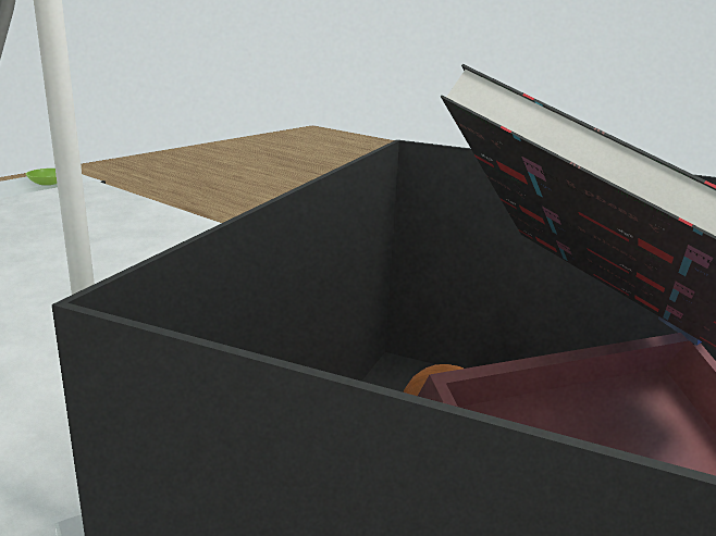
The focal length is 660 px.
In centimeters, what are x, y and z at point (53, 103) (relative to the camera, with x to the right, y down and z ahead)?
(-14.5, -7.8, 31.1)

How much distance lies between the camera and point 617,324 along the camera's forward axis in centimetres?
57.4

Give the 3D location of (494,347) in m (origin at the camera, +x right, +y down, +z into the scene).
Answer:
(0.129, 0.075, 0.627)

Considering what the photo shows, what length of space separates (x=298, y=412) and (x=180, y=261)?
0.130 meters

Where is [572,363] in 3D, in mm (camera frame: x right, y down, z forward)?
(138, 61, 426)

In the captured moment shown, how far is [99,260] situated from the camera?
0.881 metres

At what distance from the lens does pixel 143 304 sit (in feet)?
0.994

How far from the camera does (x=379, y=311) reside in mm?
634

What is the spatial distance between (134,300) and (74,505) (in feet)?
0.797

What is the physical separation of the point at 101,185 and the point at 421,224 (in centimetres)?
82.2

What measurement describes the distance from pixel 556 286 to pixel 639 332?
0.254 feet

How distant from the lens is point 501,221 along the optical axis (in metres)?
0.584

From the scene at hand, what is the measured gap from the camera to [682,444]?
1.446ft

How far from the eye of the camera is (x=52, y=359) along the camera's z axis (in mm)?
639

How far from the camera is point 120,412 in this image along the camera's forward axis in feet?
0.860

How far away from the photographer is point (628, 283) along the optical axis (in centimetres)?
41.1

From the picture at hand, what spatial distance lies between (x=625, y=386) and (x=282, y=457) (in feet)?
1.029

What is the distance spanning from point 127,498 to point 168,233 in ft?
2.477
